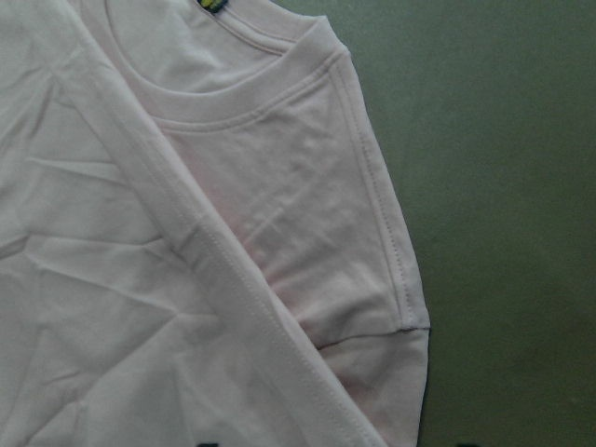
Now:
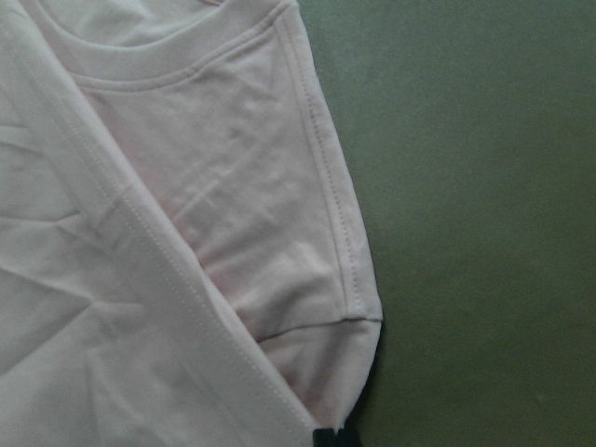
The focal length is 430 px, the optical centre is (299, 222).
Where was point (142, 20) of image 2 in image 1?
[213, 69]
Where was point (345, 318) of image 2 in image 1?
[399, 329]
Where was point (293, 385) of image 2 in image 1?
[350, 386]
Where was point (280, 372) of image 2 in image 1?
[338, 376]
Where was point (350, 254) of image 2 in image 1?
[402, 273]
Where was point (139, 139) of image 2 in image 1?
[213, 173]
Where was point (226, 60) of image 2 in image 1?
[288, 103]
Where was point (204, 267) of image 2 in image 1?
[271, 284]
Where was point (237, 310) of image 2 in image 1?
[301, 321]
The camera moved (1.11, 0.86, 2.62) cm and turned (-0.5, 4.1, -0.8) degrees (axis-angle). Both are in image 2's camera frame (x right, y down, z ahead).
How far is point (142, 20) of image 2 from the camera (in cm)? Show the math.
Match in image 1: (213, 69)
Lens distortion: small
With the camera's turn undone = (213, 69) rotated by (0.5, -4.1, 0.8) degrees = (182, 61)
Disparity in y = 61 − 20 = 41 px
Pixels from centre = 61 − 222 = -161 px
Depth = (focal length × move down − pixels from centre × move ahead) ÷ disparity = (430 × 0.86 − (-161) × 2.62) ÷ 41 = (369.8 − (-421.82)) ÷ 41 = 791.62 ÷ 41 = 19.3 cm
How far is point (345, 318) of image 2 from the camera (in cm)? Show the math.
Match in image 1: (399, 329)
Lens distortion: small
With the camera's turn undone = (399, 329) rotated by (0.5, -4.1, 0.8) degrees = (365, 325)
Disparity in x = 365 − 345 = 20 px
Pixels from centre = 365 − 299 = 66 px
Depth = (focal length × move right − pixels from centre × move ahead) ÷ disparity = (430 × 1.11 − 66 × 2.62) ÷ 20 = (477.3 − 172.92) ÷ 20 = 304.38 ÷ 20 = 15.2 cm
